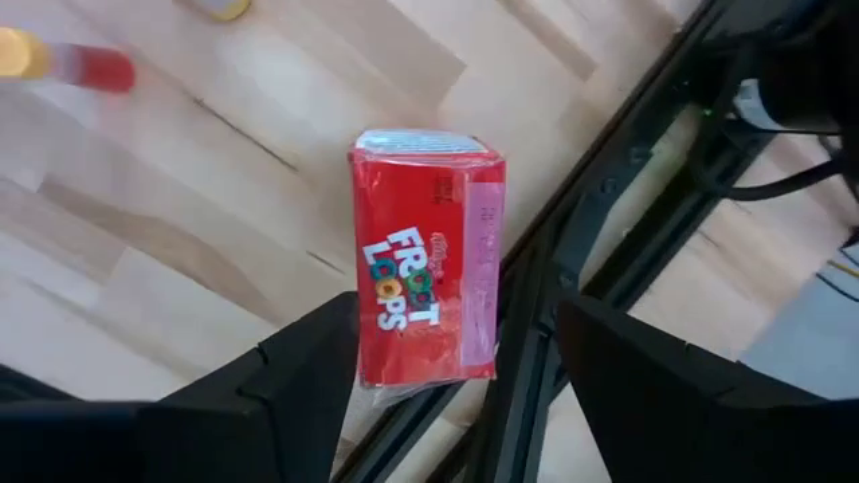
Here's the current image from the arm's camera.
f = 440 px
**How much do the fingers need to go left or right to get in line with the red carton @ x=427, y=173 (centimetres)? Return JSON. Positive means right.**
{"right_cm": -1.0}

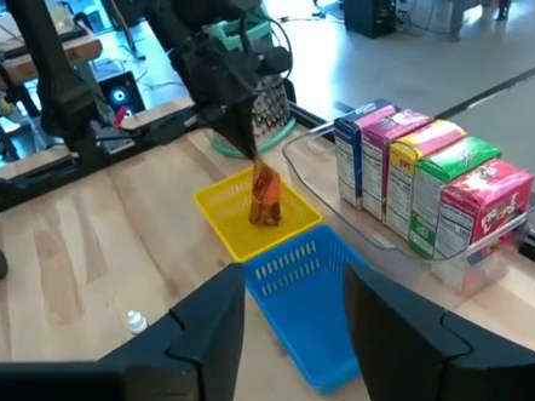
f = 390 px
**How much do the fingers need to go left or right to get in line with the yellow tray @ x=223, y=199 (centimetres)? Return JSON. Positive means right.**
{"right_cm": -6.8}

